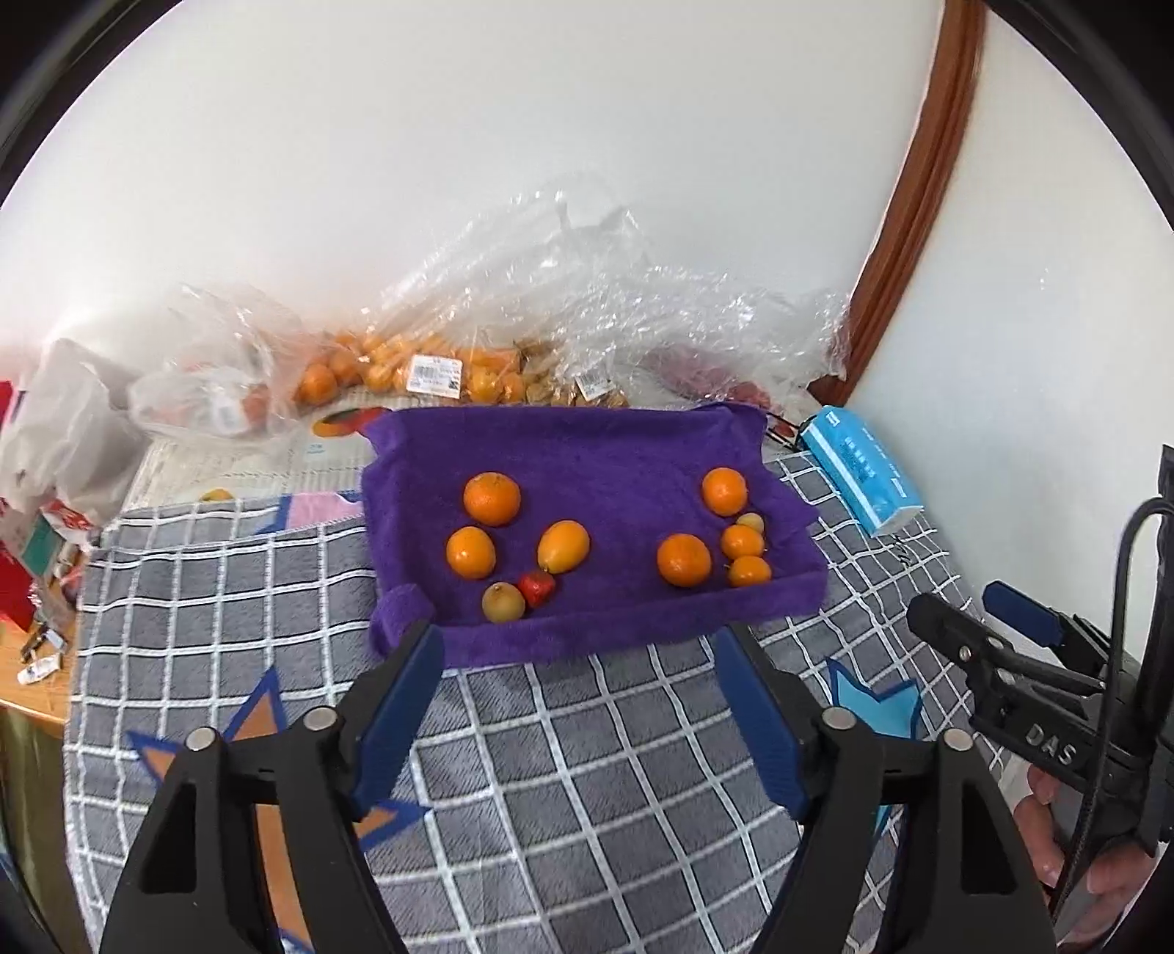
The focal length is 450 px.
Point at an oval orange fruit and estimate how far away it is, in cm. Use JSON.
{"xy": [563, 545], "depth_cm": 30.1}
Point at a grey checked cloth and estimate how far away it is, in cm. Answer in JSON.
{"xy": [587, 770], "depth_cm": 22.8}
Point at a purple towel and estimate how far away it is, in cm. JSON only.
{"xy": [616, 456], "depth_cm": 41.6}
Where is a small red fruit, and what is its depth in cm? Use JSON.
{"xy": [537, 587], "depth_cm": 28.0}
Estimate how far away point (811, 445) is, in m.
0.48
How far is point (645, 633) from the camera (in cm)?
28.0
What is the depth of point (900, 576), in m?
0.38
